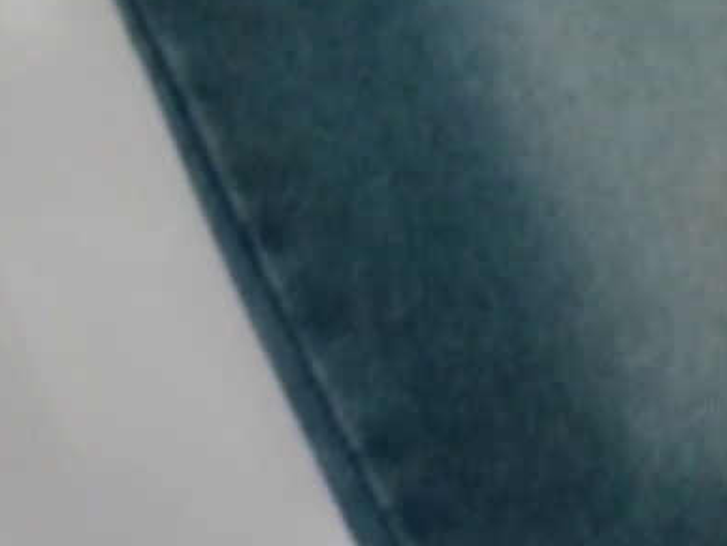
What's the depth of pixel (x=452, y=176) in this frame (m)? Format: JSON
Answer:
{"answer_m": 0.222}
Need depth of pixel (x=341, y=268) from the camera. (in m) Format: JSON
Answer:
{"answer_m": 0.227}
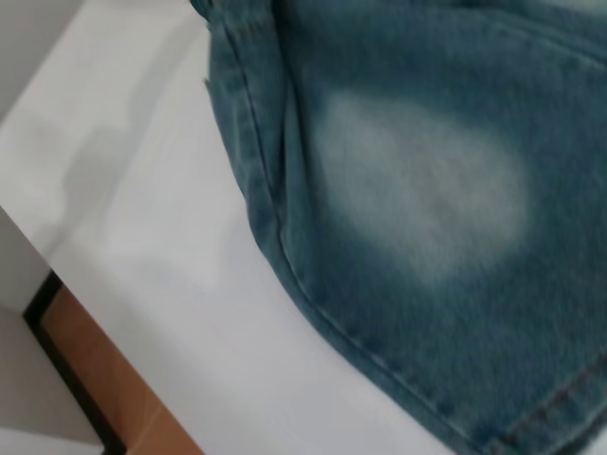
What's the depth of pixel (x=85, y=103) in this frame (m)? Format: JSON
Answer:
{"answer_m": 0.684}
Need depth of pixel (x=309, y=395) from the camera. (in m) Format: JSON
Answer:
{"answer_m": 0.314}
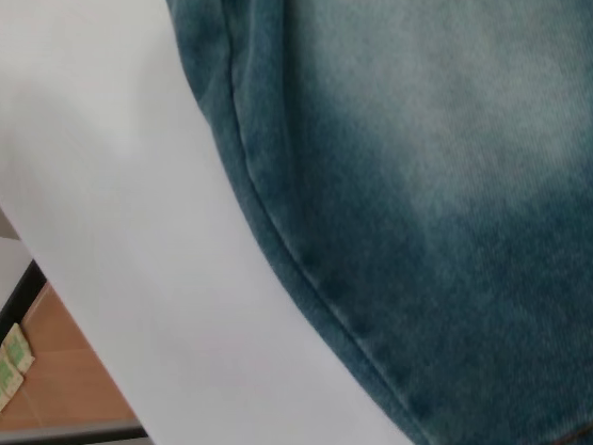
What's the depth of pixel (x=73, y=201) in this frame (m)? Format: JSON
Answer:
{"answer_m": 0.336}
Need depth of pixel (x=430, y=186) from the camera. (in m) Format: JSON
Answer:
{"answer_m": 0.223}
